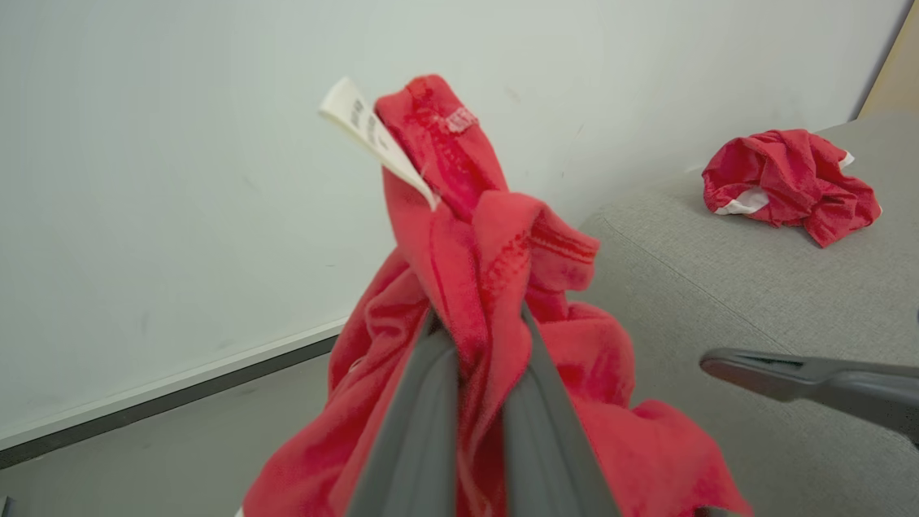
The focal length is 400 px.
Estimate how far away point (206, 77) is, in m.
0.47
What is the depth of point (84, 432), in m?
0.62
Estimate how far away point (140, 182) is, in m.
0.50
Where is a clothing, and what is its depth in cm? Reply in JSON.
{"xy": [777, 181], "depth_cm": 45.4}
